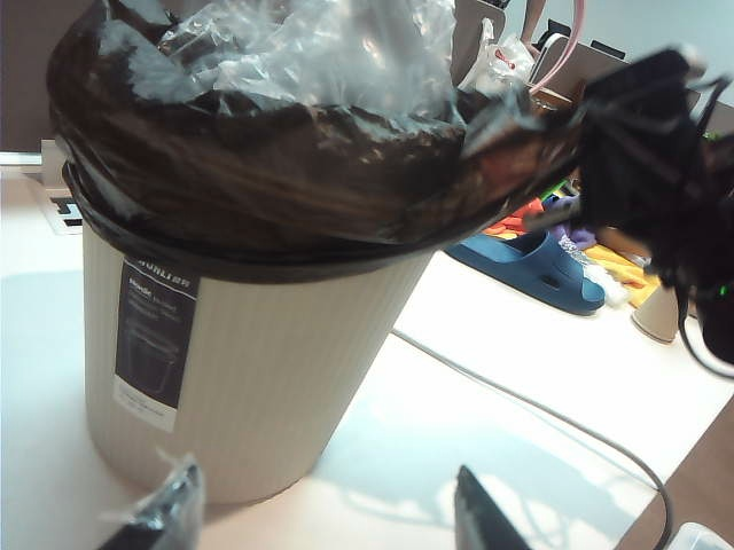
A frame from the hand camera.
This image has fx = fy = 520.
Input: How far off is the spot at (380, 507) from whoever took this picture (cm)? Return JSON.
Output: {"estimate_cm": 40.6}
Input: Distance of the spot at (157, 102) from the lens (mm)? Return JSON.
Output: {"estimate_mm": 206}
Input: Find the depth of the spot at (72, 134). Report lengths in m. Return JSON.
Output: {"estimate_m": 0.223}
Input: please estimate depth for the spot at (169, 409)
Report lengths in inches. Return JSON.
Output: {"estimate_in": 12.1}
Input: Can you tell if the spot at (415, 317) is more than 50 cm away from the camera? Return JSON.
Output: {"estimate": true}
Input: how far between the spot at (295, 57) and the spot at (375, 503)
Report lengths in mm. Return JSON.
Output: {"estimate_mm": 323}
